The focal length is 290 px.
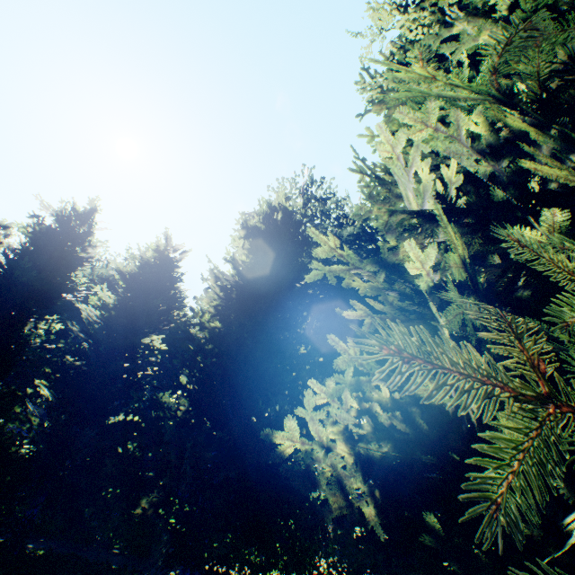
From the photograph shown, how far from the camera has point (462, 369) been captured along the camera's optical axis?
1.07 metres

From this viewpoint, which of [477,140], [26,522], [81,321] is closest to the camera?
[477,140]

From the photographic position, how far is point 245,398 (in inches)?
406

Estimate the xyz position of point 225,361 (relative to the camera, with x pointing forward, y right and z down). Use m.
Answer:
(9.35, -2.00, 2.41)

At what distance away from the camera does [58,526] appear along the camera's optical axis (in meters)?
9.87

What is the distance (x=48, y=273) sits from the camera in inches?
540

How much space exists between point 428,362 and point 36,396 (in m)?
37.1

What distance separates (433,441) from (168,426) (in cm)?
600

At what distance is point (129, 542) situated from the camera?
32.7ft

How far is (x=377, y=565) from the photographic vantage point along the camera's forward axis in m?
10.2

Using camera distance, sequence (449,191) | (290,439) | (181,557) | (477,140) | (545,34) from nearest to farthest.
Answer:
(545,34) < (290,439) < (449,191) < (477,140) < (181,557)

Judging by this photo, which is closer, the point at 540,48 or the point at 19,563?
the point at 540,48

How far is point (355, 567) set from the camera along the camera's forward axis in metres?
9.55

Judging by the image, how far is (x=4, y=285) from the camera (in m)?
11.5

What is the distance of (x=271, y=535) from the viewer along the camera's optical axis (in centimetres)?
761

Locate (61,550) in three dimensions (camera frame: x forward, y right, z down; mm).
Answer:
(9258, -7276, 8462)

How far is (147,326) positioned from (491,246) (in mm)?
11873

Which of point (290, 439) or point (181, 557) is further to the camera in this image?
point (181, 557)

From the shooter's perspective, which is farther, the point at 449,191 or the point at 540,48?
the point at 449,191

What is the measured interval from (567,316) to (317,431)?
3895mm

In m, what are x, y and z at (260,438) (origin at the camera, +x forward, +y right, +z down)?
(8.35, -0.77, 4.40)

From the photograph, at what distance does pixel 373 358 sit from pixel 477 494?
55cm

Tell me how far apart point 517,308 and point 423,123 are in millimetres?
2610
